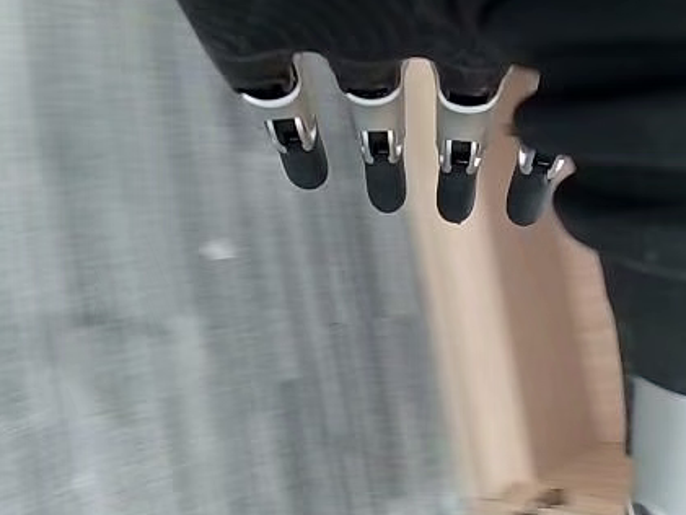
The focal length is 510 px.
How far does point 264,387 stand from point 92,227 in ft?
0.82

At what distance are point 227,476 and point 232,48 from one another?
571mm

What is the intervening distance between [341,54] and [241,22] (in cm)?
1.5

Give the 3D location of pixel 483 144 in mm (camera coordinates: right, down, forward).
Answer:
(44, -35, 161)

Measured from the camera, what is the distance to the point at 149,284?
1.962 feet

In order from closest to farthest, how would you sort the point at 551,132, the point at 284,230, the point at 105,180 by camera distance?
the point at 551,132
the point at 105,180
the point at 284,230

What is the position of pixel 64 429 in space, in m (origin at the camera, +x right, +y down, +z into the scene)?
(-0.267, 0.168, 0.517)

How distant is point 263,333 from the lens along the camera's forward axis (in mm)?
648

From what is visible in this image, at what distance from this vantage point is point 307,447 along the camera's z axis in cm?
63.2

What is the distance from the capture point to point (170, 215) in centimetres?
63.3

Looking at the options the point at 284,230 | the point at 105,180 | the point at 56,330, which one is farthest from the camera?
the point at 284,230

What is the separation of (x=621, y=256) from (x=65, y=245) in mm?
600

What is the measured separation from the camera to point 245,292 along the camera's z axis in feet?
2.13

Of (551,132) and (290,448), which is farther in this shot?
(290,448)

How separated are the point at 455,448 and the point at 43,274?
0.58m

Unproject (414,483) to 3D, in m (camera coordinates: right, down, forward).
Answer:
(0.103, 0.329, 0.698)

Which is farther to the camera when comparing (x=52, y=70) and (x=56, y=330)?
(x=52, y=70)

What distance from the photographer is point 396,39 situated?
76mm

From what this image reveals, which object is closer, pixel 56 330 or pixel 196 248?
pixel 56 330

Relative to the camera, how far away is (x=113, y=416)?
0.54 m

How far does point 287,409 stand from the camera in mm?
634

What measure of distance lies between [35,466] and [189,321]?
19.9 centimetres

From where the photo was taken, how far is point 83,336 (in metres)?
0.55
